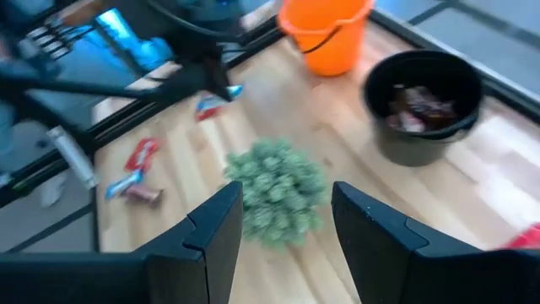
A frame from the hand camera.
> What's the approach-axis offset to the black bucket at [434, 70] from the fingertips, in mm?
About 314 mm.
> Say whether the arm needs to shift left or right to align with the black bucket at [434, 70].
Should be right.
